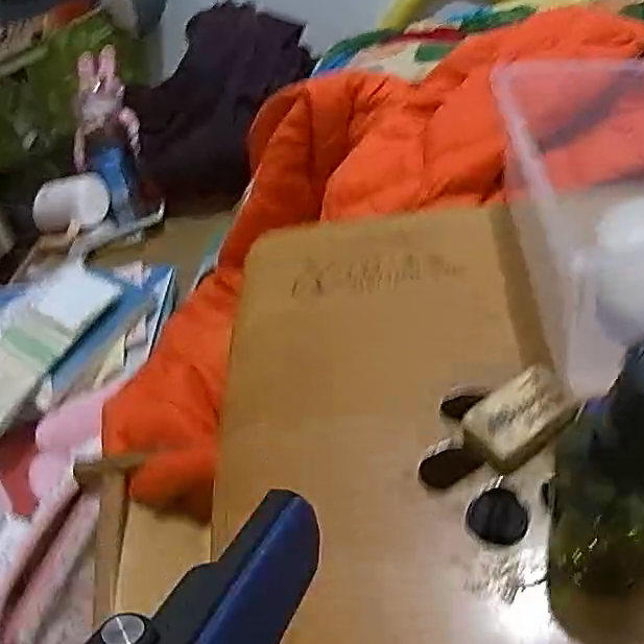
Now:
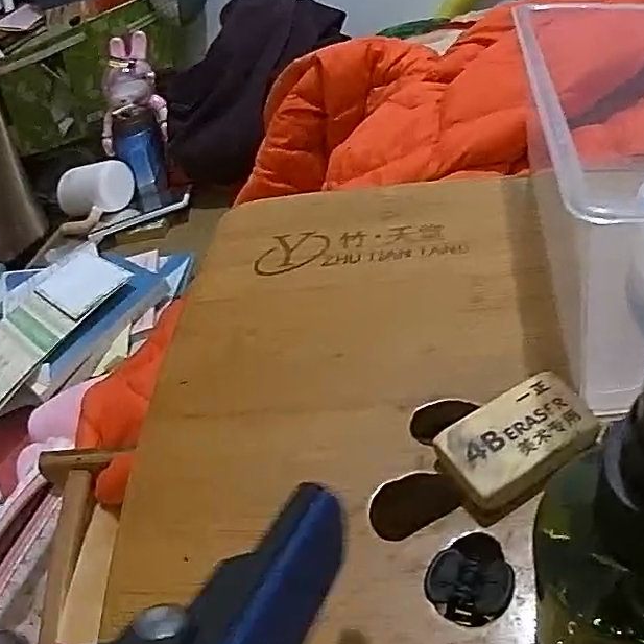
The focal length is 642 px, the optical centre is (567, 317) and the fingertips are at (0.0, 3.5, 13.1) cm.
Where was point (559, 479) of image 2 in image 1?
[560, 442]
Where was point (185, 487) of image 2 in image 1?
[261, 479]
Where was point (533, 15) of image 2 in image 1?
[507, 75]
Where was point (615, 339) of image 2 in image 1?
[589, 339]
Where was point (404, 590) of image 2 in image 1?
[451, 525]
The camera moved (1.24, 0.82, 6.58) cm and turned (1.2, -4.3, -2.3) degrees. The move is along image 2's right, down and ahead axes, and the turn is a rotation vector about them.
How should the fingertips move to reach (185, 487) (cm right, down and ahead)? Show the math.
Same point in image 1: (261, 479)
Lens distortion: too large to triangulate
Estimated depth ≈ 15.7 cm
Right of the camera ≈ -11.1 cm
Down from the camera ≈ 4.9 cm
From the fingertips = (right, down, depth) - fingertips = (-11.1, 4.9, 15.7) - (0.0, 3.5, 13.1) = (-11.1, 1.4, 2.6) cm
Would closing now pinch that exact spot? no
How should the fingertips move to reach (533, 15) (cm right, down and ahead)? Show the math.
Same point in image 1: (507, 75)
Lens distortion: too large to triangulate
Estimated depth ≈ 24.1 cm
Right of the camera ≈ -1.4 cm
Down from the camera ≈ -12.3 cm
From the fingertips = (right, down, depth) - fingertips = (-1.4, -12.3, 24.1) - (0.0, 3.5, 13.1) = (-1.4, -15.8, 11.0) cm
Would closing now pinch that exact spot? no
